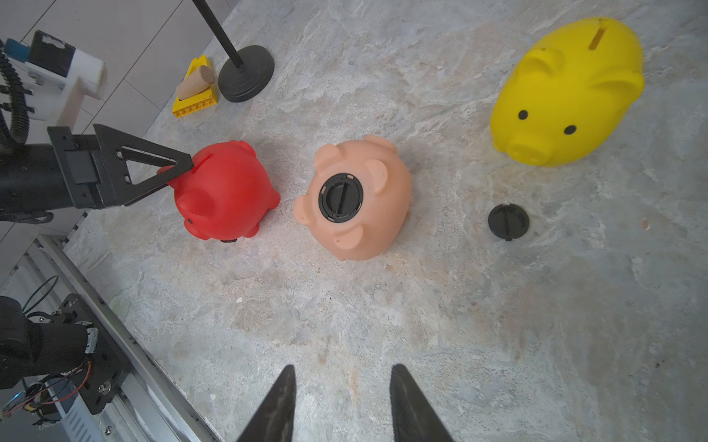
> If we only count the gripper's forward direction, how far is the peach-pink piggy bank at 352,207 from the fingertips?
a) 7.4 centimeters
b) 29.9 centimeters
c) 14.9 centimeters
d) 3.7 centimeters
c
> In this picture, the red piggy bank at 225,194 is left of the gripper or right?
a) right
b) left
b
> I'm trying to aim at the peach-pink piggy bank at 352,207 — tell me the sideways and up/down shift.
0.7 centimeters to the right and 0.7 centimeters up.
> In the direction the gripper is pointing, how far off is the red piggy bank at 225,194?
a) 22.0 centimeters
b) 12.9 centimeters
a
